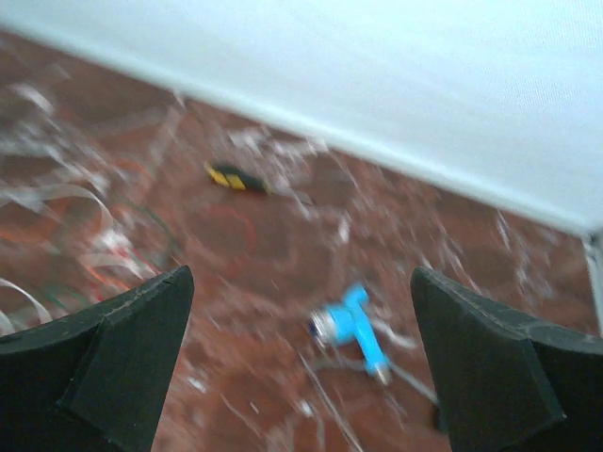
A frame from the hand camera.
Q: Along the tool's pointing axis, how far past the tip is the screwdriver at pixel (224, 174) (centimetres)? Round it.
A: 29 cm
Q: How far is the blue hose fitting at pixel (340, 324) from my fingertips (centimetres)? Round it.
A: 26 cm
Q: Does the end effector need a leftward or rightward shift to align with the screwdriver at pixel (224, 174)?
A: left
